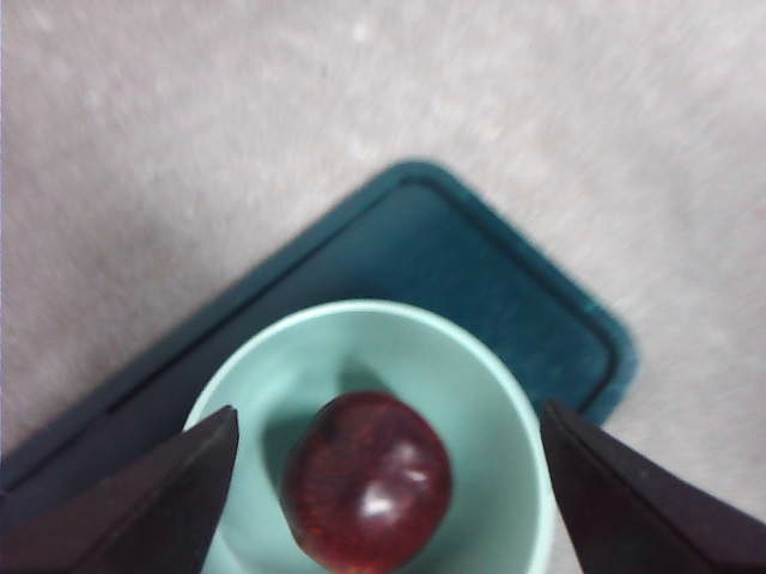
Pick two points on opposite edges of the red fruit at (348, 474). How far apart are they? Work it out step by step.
Physical size ~ 5.4 cm
Edge pixels: (300, 442), (433, 531)
Size in pixels = sqrt((433 - 300)**2 + (531 - 442)**2) = 160 px
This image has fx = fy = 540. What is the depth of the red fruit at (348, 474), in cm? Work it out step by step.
Depth = focal length * physical size / size in pixels = 540 * 5.4 / 160 = 18.2 cm
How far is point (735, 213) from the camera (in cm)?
32.0
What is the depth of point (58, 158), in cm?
26.7
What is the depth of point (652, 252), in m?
0.299
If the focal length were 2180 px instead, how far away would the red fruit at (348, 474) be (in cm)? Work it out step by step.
Depth = focal length * physical size / size in pixels = 2180 * 5.4 / 160 = 73.6 cm
